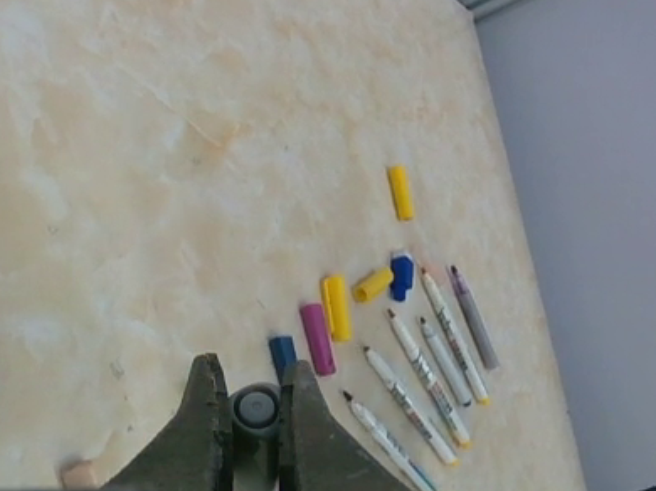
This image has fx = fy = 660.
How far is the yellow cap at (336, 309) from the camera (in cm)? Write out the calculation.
Physical size ~ 4.0 cm
Endpoints: (331, 276), (341, 341)
Size in pixels = sqrt((341 - 331)**2 + (341 - 276)**2) = 66 px
Depth = focal length * physical size / size in pixels = 660 * 4.0 / 66 = 40.0 cm
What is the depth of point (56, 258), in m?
0.259
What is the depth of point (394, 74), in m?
0.566
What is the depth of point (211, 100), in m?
0.358
